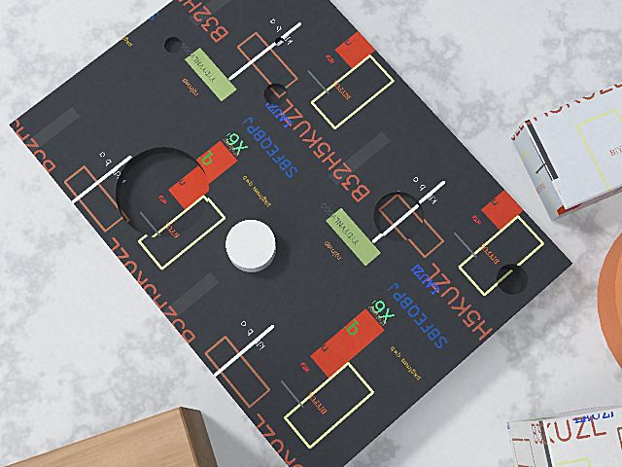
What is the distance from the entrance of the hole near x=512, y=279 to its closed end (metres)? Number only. 0.012
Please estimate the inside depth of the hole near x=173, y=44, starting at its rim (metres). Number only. 0.004
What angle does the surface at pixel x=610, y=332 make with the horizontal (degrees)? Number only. 90
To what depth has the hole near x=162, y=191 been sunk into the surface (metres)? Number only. 0.009
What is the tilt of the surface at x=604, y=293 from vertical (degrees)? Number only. 0
